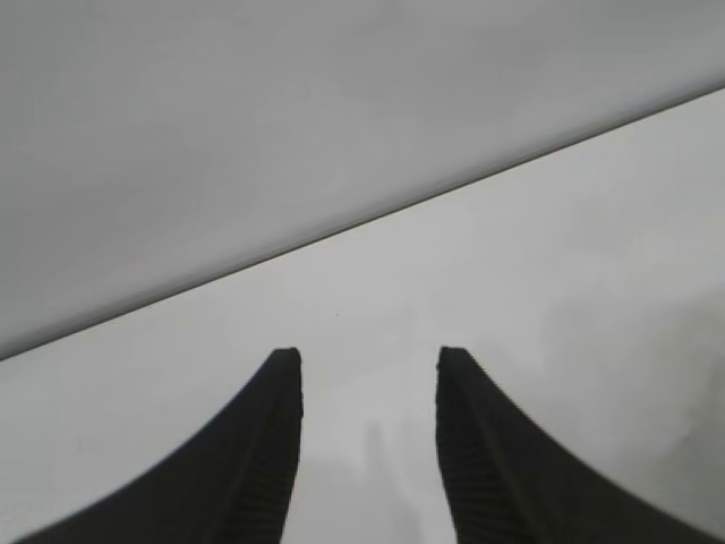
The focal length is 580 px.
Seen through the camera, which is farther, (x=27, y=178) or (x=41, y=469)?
(x=41, y=469)

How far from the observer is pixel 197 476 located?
0.244ft

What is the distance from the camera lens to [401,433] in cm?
26.8

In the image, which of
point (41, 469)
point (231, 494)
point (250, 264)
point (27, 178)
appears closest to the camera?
point (231, 494)

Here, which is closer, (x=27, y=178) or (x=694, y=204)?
(x=27, y=178)

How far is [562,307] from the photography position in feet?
0.972

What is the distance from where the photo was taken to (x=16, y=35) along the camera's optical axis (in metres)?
0.177

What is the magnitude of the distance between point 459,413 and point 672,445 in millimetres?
210

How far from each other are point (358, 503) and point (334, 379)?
5.6 centimetres

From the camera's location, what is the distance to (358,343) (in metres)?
0.290

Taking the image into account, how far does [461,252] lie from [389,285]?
0.043m

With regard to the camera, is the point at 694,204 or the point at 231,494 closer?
the point at 231,494

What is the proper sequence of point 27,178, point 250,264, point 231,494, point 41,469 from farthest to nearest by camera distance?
1. point 250,264
2. point 41,469
3. point 27,178
4. point 231,494

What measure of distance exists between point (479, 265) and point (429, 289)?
0.099 feet

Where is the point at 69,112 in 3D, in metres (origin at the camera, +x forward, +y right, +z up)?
(0.206, -0.105, 0.051)

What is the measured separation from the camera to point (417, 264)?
309mm

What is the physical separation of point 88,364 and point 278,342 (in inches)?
3.65

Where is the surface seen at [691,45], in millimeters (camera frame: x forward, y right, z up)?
(333, 183, 120)

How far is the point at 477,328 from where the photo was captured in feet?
0.957

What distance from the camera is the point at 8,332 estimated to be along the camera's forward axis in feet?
0.970

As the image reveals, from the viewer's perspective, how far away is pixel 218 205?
280mm

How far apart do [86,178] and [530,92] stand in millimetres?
218

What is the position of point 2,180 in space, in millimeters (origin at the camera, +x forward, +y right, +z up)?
(218, -136, 29)
